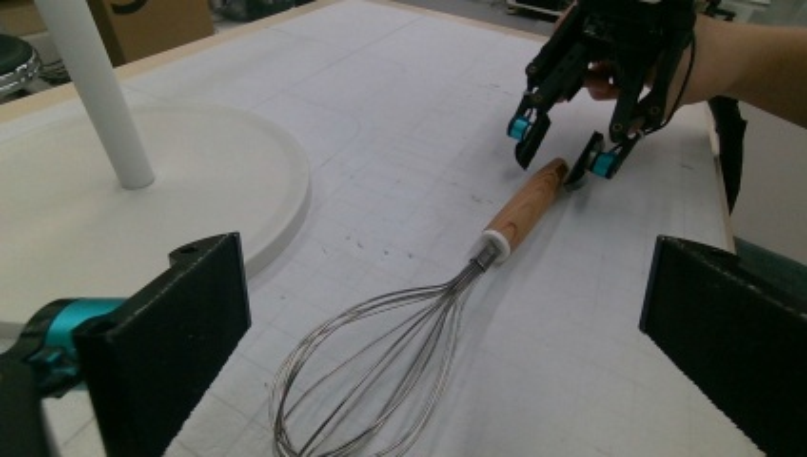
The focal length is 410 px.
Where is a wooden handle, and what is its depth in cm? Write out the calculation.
Position in the image: (516, 218)
Edge pixels: (519, 191), (543, 212)
Size in pixels = √((543 − 519)² + (212 − 191)²) = 32 px
Physical size ≈ 2.0 cm
Depth = focal length × physical size / size in pixels = 410 × 2.0 / 32 = 25.6 cm
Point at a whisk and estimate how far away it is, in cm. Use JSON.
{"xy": [360, 385], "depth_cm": 18.3}
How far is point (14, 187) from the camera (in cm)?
24.1
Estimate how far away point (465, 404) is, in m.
0.18
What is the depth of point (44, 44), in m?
1.89
